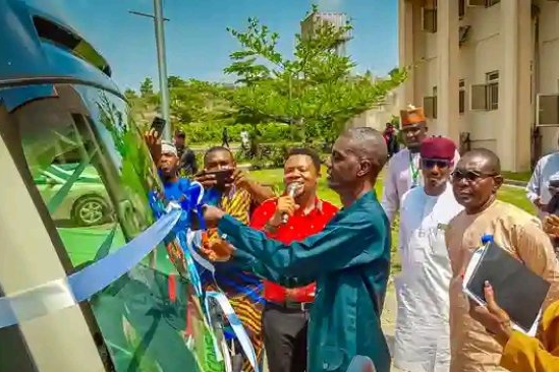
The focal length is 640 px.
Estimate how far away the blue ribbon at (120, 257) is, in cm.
95.8
